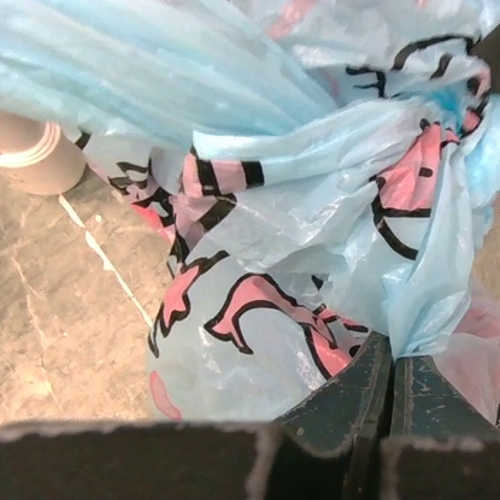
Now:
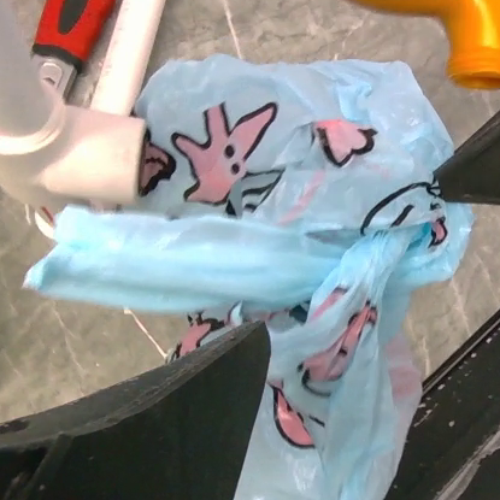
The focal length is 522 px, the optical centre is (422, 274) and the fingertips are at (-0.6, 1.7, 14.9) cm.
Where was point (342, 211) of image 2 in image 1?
[360, 38]
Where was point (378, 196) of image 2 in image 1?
[413, 34]
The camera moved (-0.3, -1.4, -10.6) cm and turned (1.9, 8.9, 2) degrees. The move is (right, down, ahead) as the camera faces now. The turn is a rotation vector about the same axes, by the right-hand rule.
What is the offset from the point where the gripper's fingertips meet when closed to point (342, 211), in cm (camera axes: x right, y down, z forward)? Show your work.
In image 1: (360, 38)
Lens distortion: small
Without the rotation = (360, 38) rotated by (-1.9, -8.9, -2) degrees = (269, 55)
Shift in y = 55 - 211 = -156 px
Pixels from centre = 55 - 274 = -219 px
Depth = (focal length * move down - pixels from centre * move ahead) / shift = (522 * (-1.4) - (-219) * (-10.6)) / (-156) = (-730.8 - 2321.4) / (-156) = -3052.2 / (-156) = 19.6 cm
Right of the camera = (x - centre x) * depth / focal length = (342 - 422) * 19.6 / 522 = -3.0 cm
Down from the camera = (y - centre y) * depth / focal length = (211 - 274) * 19.6 / 522 = -2.4 cm
Offset = (right, down, depth) - fingertips = (-3.0, -2.4, 19.6) - (-0.6, 1.7, 14.9) = (-2.4, -4.1, 4.7) cm
Between the fingers? no
